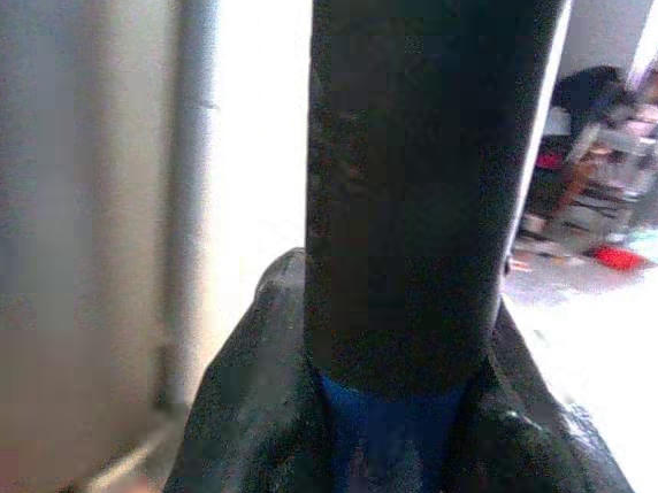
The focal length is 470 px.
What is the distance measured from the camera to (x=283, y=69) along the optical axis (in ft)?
2.11

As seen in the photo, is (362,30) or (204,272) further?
(204,272)

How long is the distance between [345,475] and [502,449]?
0.02m

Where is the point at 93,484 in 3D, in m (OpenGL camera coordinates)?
(-0.410, -0.415, -0.827)

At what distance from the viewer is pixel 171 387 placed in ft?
2.96

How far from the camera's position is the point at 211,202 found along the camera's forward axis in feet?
2.60

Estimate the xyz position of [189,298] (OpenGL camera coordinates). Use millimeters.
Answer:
(-253, -93, -848)

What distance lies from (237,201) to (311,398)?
72.3 cm

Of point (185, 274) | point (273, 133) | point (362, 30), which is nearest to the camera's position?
point (362, 30)

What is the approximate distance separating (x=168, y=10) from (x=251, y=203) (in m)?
0.29

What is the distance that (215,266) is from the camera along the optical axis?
0.84 meters

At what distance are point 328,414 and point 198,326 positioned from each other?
88.8cm

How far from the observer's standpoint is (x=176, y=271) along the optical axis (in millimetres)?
786

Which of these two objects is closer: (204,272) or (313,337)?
(313,337)

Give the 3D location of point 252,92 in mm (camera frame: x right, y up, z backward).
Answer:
(-114, 230, -689)

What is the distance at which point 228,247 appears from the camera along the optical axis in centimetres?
80.2

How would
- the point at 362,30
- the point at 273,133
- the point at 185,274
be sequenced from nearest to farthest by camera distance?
1. the point at 362,30
2. the point at 273,133
3. the point at 185,274

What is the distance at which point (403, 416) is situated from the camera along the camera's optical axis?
6.1cm

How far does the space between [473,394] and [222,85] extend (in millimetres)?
726

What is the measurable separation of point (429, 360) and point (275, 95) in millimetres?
652

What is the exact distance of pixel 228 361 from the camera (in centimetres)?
6.6

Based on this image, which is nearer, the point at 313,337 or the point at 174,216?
the point at 313,337

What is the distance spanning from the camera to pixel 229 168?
0.76 meters
